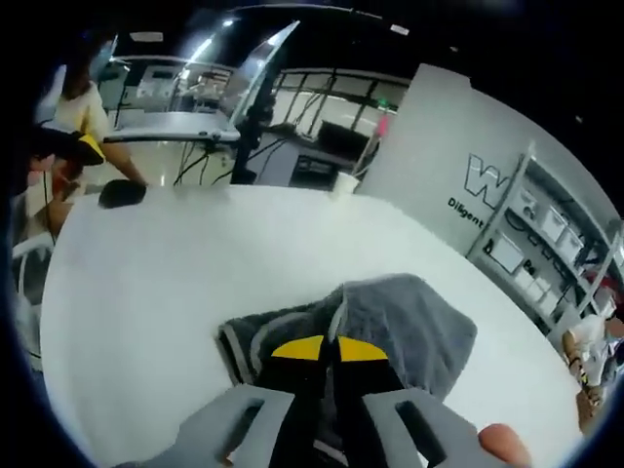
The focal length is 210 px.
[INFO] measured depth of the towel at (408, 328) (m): 0.22
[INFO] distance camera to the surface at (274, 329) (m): 0.16
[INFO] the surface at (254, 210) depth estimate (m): 0.38
